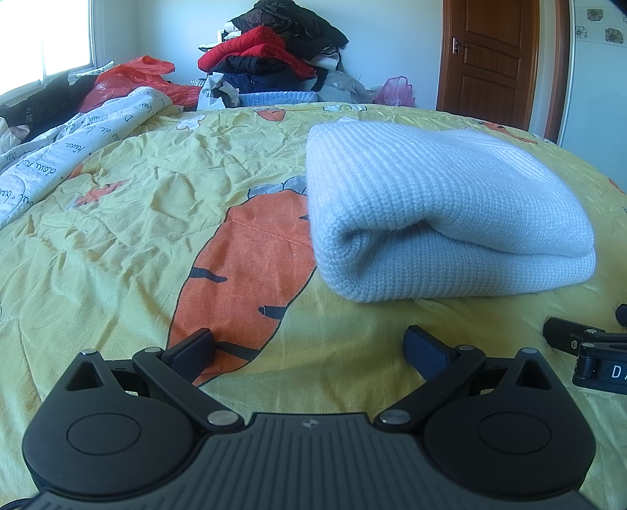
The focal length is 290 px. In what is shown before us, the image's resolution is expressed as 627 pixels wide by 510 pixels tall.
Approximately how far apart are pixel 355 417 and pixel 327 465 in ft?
0.056

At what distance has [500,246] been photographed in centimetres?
14.9

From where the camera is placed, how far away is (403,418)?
0.196ft

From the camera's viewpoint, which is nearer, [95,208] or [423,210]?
[423,210]

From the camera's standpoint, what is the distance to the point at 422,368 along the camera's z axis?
0.377 ft

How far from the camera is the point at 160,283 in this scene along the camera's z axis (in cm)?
18.4

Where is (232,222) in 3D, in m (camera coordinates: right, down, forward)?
(-0.063, -0.032, 0.237)

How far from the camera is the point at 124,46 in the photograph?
5.554ft

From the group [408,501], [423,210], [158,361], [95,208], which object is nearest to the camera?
[408,501]

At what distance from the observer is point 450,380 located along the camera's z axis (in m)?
0.073

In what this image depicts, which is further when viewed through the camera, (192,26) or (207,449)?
(192,26)

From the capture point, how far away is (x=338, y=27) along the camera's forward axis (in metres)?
1.720

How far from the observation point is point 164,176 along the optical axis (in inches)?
11.88

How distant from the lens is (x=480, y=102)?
6.019ft

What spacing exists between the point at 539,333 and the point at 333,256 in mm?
148

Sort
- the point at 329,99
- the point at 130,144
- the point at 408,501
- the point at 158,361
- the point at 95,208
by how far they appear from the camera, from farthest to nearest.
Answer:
the point at 329,99 → the point at 130,144 → the point at 95,208 → the point at 158,361 → the point at 408,501

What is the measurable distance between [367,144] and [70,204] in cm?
33.4

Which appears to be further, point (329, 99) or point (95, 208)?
point (329, 99)

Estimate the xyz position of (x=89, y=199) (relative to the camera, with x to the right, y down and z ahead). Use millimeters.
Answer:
(-262, -74, 274)

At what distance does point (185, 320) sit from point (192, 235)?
0.085 m

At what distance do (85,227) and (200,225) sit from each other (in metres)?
0.134

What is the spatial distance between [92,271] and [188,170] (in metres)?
0.174

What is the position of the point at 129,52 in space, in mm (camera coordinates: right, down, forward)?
(-1632, -1904, 1776)
